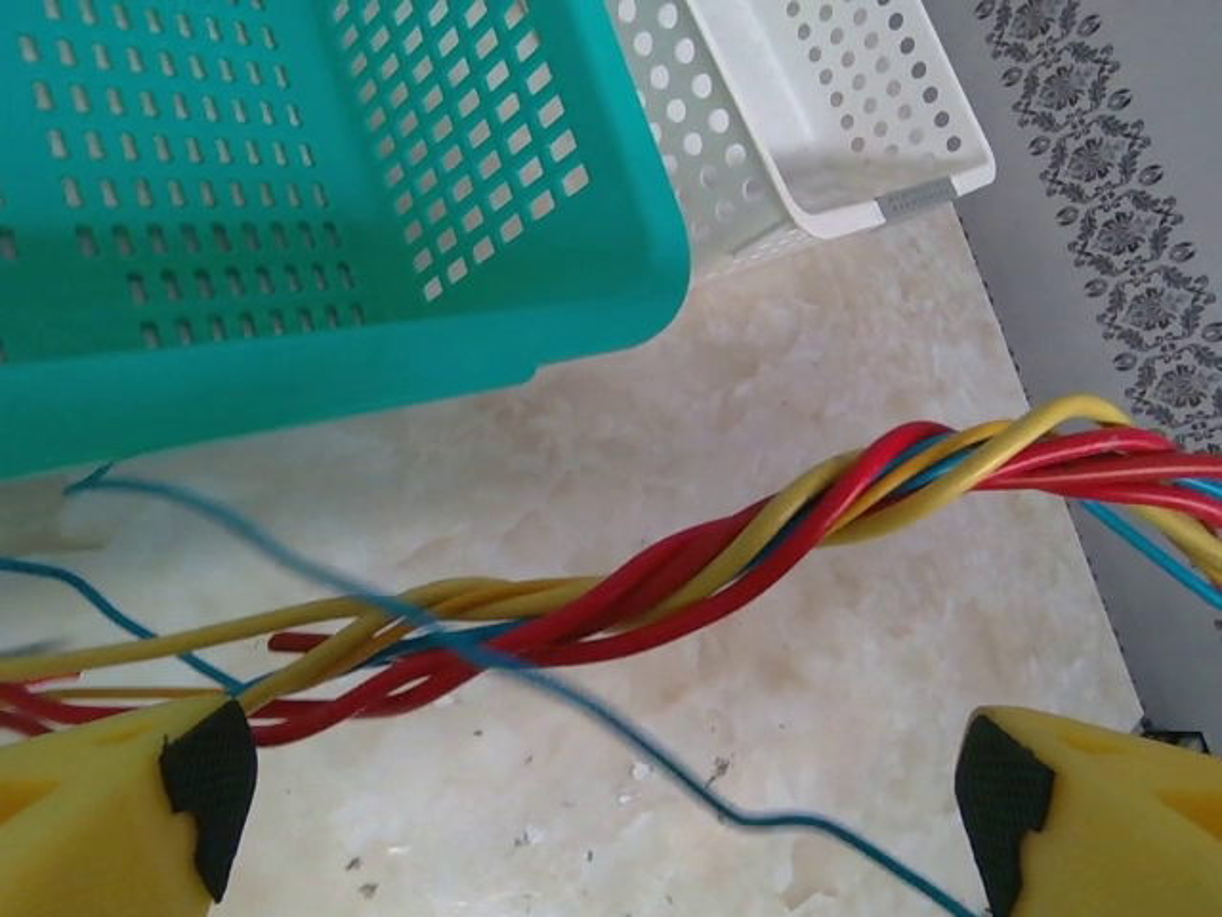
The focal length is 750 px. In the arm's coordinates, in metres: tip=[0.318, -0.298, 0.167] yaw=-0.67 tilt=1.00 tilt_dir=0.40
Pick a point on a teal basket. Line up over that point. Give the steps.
Teal basket: at (287, 211)
Where the gripper would land: (279, 745)
Error right in the picture ≈ -0.026 m
Error up in the picture ≈ 0.165 m
Picture right, in the arm's axes = (cos(yaw), sin(yaw)) = (cos(-0.67), sin(-0.67)) = (0.784, -0.621)
Picture up, in the arm's axes = (-sin(yaw), cos(yaw)) = (0.621, 0.784)
Move = error right · picture right + error up · picture up = -0.026 · (0.784, -0.621) + 0.165 · (0.621, 0.784) = (0.082, 0.146) m
Goal = tip + move = (0.318, -0.298) + (0.082, 0.146) = (0.400, -0.152) m
Length of the move = √(0.082² + 0.146²) = 0.167 m
Lined up before moving (within 0.02 m)? 0.167 ≥ 0.02, so no
